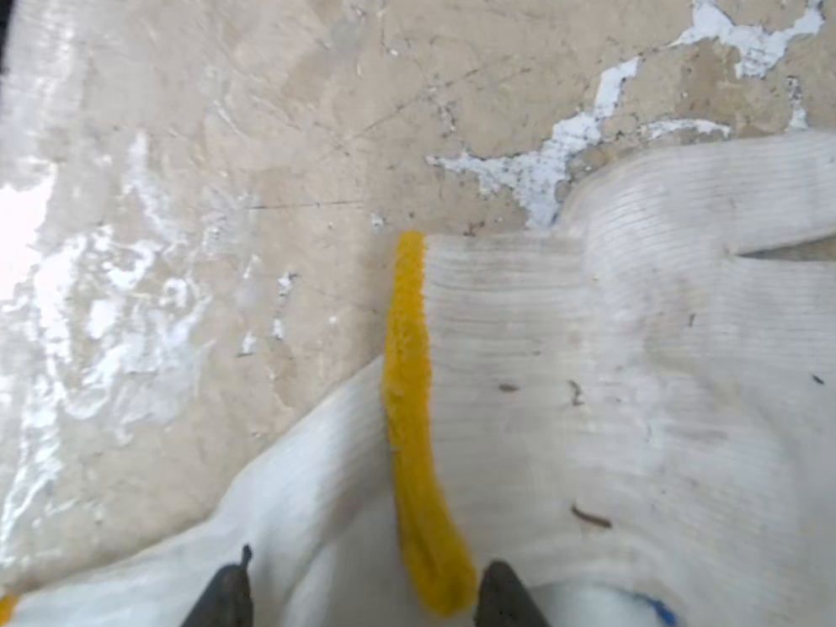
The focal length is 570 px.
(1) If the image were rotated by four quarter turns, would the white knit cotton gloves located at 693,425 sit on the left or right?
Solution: Right
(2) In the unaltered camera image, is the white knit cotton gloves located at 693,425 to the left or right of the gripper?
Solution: Right
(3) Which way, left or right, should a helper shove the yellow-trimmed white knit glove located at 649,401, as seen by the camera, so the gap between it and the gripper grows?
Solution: Right
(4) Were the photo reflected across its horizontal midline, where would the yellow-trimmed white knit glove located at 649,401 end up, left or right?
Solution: Right
